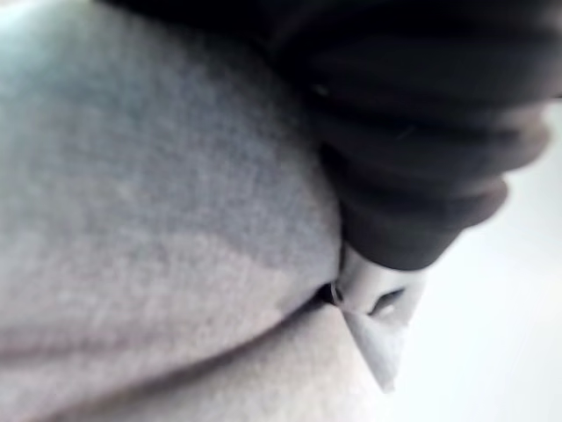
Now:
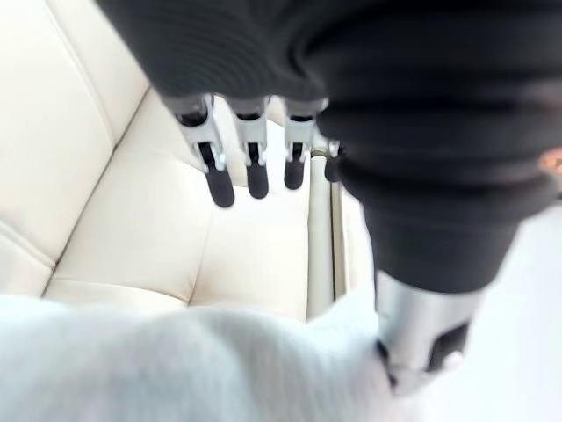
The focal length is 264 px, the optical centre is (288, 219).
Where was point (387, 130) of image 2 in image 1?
on the gripper
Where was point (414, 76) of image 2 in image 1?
on the gripper
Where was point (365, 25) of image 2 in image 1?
on the gripper
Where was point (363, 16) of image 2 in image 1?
on the gripper
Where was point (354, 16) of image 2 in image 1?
on the gripper
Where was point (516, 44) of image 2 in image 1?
on the gripper
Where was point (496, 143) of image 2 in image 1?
on the gripper
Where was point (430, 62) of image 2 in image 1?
on the gripper
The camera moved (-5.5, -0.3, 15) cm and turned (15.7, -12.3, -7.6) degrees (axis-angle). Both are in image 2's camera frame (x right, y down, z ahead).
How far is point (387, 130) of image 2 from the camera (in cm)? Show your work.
Match in image 1: it moves with the camera, so can't triangulate
Depth: about 5.0 cm
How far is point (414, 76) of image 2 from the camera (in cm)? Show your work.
Match in image 1: it moves with the camera, so can't triangulate
Depth: about 4.6 cm
